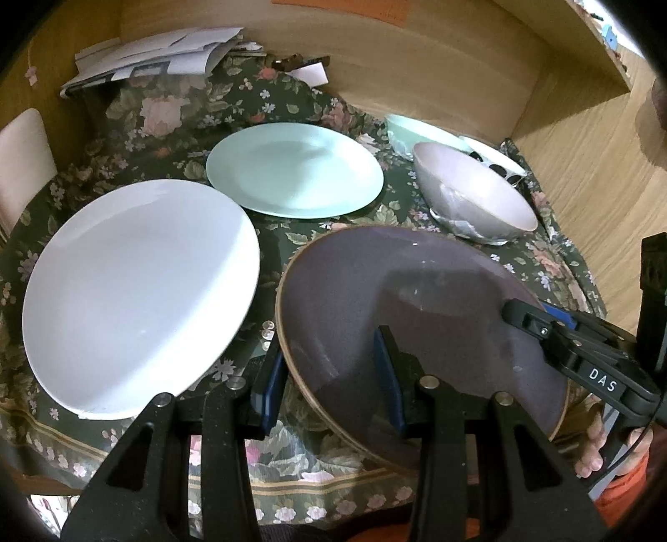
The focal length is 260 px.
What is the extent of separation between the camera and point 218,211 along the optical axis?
0.576 ft

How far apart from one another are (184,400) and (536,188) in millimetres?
543

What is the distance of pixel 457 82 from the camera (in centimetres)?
33.1

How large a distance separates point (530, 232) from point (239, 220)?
0.812 ft

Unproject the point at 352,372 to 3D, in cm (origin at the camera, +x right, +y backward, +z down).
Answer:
(0.9, -11.1, 4.8)

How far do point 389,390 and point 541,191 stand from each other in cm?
48.0

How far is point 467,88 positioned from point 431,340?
46.9 cm

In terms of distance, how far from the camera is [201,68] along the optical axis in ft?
0.501

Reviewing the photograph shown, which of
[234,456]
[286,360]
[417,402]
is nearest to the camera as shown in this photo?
[234,456]

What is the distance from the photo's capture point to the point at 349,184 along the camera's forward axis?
25.2 centimetres

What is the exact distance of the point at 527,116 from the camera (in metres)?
0.349

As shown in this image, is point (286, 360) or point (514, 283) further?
point (514, 283)

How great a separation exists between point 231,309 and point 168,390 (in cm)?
5.5

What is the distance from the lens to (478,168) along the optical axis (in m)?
0.277

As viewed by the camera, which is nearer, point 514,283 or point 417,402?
point 417,402

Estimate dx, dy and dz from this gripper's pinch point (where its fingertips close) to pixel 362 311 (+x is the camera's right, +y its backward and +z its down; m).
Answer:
(0.017, -0.012, -0.011)

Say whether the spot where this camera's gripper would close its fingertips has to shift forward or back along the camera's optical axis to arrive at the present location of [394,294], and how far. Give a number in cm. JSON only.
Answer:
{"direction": "forward", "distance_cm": 2.8}

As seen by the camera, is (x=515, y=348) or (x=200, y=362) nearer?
(x=200, y=362)

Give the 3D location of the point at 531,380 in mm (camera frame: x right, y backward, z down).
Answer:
(126, -115, 71)

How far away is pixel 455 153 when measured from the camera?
27.6 cm

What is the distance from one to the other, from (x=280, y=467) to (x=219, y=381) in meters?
0.057

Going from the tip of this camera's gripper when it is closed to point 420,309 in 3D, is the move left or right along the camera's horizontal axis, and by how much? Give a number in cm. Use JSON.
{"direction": "right", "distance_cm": 5.6}

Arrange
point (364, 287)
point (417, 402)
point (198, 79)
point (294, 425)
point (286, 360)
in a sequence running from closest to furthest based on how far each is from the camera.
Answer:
point (417, 402) < point (286, 360) < point (294, 425) < point (364, 287) < point (198, 79)

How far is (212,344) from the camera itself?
0.370 ft

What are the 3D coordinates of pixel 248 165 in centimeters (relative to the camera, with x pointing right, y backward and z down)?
(-9.0, -24.6, -10.9)

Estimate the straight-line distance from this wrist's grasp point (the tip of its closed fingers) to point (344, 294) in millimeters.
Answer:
25

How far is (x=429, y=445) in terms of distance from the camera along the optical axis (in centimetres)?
5.1
